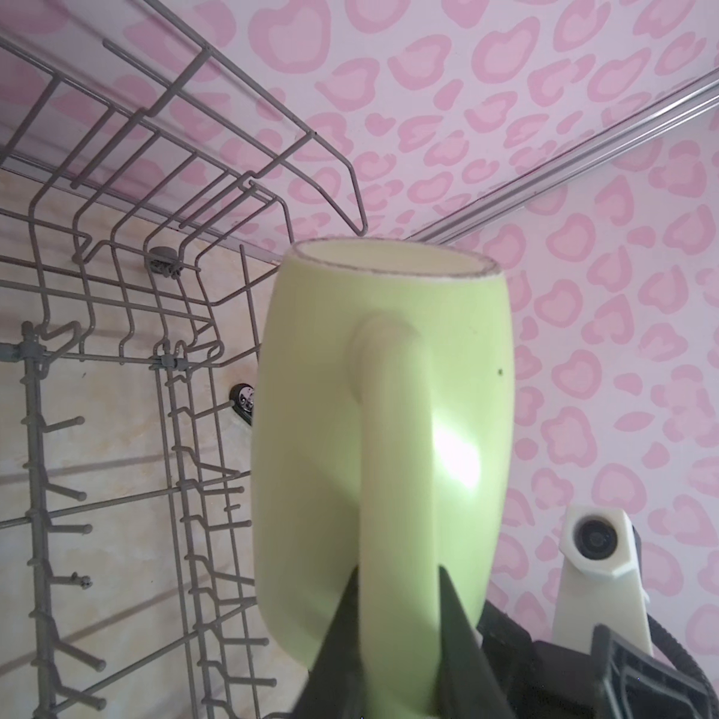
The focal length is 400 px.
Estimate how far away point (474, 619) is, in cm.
10.9
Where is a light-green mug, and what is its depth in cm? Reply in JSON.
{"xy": [382, 423], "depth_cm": 7.6}
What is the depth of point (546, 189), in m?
0.65
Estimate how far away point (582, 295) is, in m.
0.63
